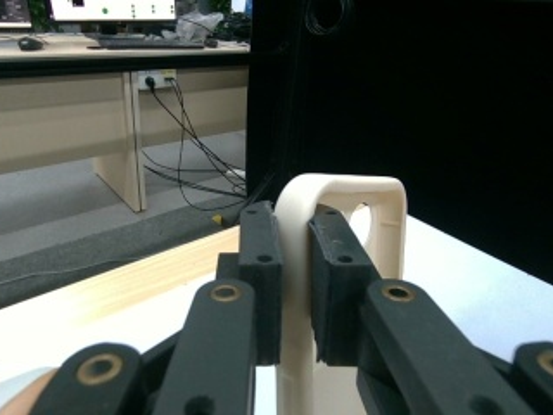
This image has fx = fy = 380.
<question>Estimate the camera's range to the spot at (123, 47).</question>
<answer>That's 131.7 centimeters.</answer>
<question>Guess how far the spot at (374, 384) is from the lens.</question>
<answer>Roughly 7.2 centimeters from the viewpoint.</answer>
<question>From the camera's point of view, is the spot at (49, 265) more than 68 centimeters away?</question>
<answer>Yes</answer>
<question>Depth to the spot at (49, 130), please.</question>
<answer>About 135.8 centimeters.</answer>
